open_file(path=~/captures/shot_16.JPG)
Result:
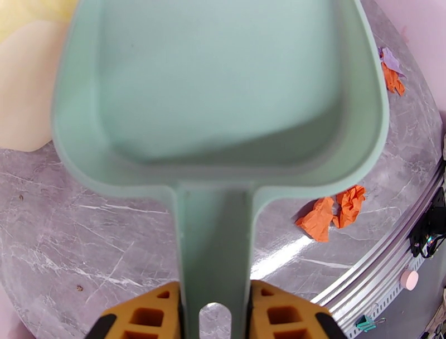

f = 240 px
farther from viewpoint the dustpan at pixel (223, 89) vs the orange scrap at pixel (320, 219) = orange scrap
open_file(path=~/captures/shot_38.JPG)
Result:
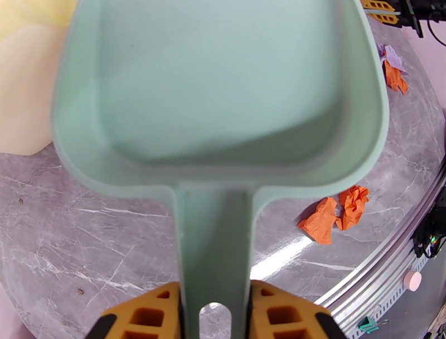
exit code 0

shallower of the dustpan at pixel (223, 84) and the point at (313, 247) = dustpan at pixel (223, 84)
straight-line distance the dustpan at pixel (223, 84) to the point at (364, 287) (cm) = 41.5
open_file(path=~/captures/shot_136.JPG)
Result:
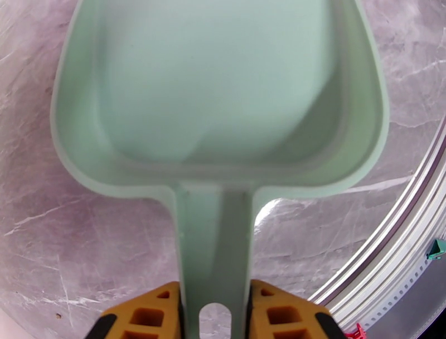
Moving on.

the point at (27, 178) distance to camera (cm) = 14.7
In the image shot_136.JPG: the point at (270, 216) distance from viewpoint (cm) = 16.0
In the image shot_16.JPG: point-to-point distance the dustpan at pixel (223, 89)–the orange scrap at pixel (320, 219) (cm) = 26.7
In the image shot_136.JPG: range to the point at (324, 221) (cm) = 16.4
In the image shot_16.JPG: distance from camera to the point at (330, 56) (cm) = 9.2
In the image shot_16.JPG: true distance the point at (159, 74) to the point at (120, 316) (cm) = 9.8
